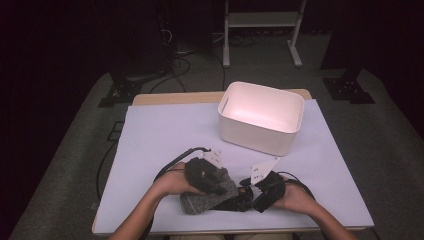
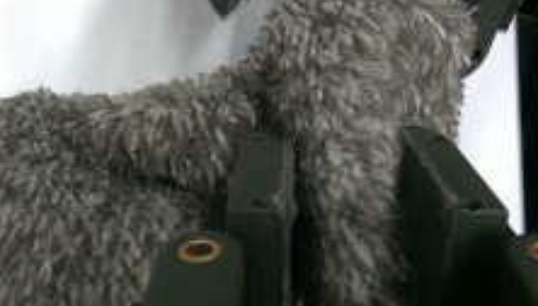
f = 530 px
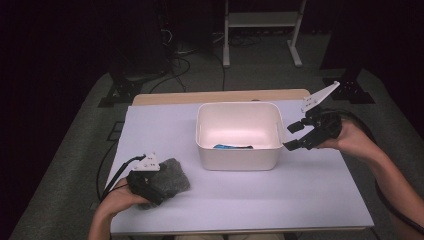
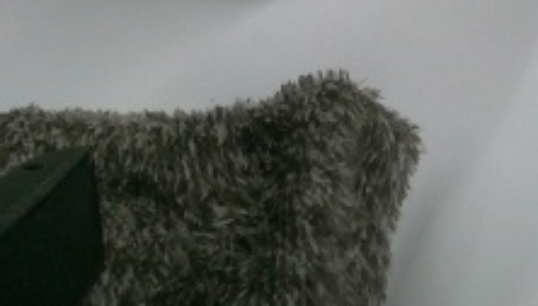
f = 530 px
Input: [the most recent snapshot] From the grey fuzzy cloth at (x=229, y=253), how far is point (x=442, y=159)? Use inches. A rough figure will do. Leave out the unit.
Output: 3
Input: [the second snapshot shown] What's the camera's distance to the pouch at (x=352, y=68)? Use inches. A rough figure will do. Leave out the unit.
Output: 4
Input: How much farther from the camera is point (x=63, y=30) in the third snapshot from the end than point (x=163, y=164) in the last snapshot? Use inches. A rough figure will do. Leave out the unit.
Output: 2
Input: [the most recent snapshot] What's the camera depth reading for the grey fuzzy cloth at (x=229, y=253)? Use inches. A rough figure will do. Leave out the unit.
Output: 5
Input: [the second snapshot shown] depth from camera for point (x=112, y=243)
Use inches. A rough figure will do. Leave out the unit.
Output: 4
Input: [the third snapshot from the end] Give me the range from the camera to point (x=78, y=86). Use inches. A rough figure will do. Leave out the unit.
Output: 7
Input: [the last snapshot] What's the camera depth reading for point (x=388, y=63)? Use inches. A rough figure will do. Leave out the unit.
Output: 8
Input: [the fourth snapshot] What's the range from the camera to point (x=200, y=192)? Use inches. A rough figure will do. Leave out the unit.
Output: 5
